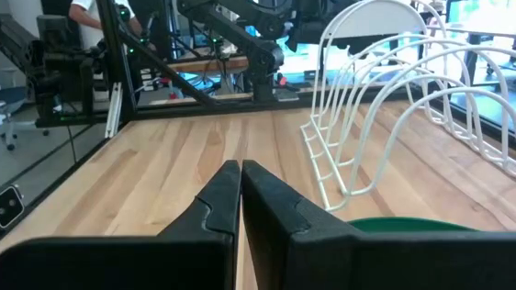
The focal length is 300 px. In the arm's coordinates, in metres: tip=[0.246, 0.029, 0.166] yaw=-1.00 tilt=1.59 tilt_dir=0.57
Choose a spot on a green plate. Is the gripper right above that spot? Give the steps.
Green plate: at (374, 225)
Spot straight below the gripper: below the picture
Error right in the picture ≈ 0.130 m
Error up in the picture ≈ 0.154 m
Picture right, in the arm's axes = (cos(yaw), sin(yaw)) = (cos(-1.00), sin(-1.00)) = (0.540, -0.841)
Picture up, in the arm's axes = (-sin(yaw), cos(yaw)) = (0.841, 0.540)
Move = error right × picture right + error up × picture up = 0.130 × (0.540, -0.841) + 0.154 × (0.841, 0.540) = (0.200, -0.026) m
Target = tip + move = (0.246, 0.029) + (0.200, -0.026) = (0.446, 0.003) m
Distance to move = √(0.200² + (-0.026)²) = 0.202 m
Lined up (within 0.02 m)? 0.202 ≥ 0.02, so no
